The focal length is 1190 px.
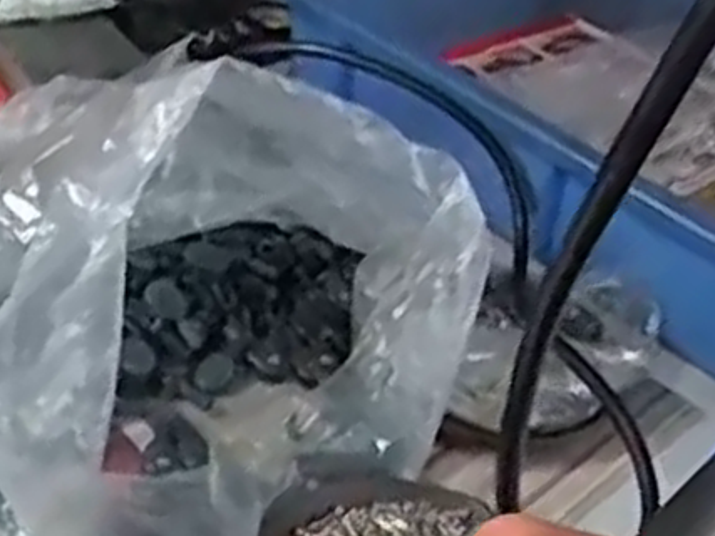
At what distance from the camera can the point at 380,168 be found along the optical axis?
47.0cm

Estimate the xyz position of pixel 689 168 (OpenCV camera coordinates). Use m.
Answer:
(0.195, -0.059, 0.714)

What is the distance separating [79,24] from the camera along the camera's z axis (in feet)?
2.35

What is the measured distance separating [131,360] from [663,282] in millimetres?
250

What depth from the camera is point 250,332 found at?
534 mm

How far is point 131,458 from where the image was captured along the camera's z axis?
453 millimetres

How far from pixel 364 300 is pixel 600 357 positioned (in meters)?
0.10

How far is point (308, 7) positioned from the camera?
0.67 metres

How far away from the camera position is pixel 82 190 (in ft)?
1.32

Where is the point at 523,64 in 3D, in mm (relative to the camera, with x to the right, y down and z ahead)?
(111, -136, 809)

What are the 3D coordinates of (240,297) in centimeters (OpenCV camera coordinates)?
(-5.4, 1.3, 54.0)

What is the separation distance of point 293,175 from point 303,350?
0.266 ft

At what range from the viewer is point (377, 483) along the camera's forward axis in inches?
17.69

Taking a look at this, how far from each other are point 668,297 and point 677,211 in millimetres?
57

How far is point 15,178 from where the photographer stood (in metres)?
0.42

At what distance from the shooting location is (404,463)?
0.47m
